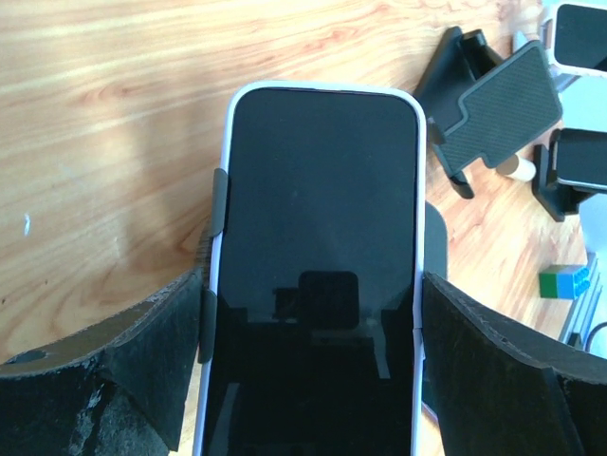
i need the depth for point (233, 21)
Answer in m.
0.20
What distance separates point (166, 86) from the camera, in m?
0.18
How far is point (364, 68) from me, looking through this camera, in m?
0.28
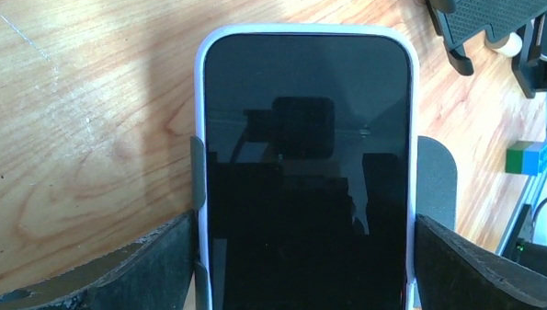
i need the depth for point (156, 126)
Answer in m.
0.15
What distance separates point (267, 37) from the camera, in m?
0.13
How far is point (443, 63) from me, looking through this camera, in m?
0.32
